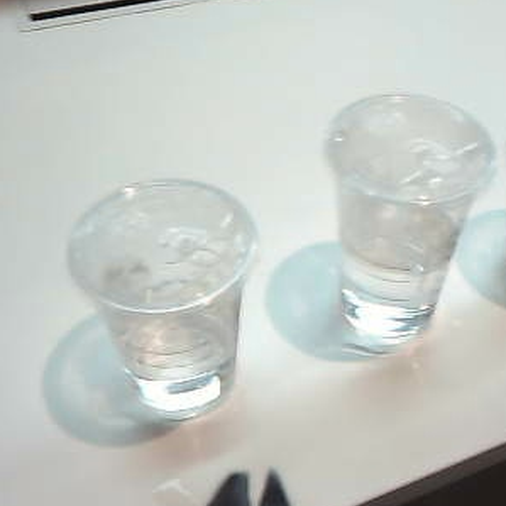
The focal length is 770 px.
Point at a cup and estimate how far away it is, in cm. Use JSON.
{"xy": [163, 253], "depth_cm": 39.5}
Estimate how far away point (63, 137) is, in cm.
64.2
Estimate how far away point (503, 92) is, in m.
0.72
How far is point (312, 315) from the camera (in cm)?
52.2
